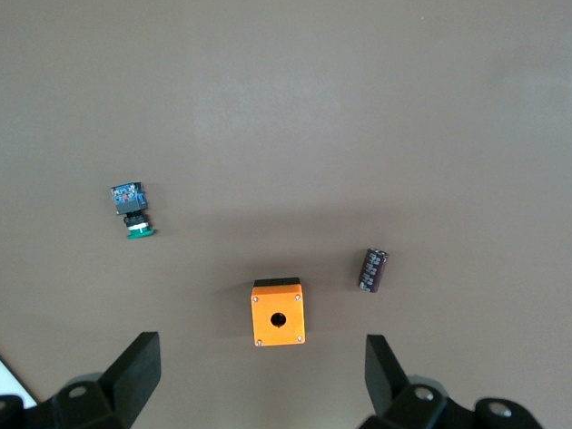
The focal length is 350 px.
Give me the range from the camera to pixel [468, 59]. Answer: 49.6 centimetres.
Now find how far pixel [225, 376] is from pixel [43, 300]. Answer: 31.2 centimetres.
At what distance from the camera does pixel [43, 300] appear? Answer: 54.8 centimetres.
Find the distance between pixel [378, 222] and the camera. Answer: 53.7 centimetres.
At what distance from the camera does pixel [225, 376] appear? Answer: 57.9 centimetres.
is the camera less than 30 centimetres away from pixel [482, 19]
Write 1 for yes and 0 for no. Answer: 0
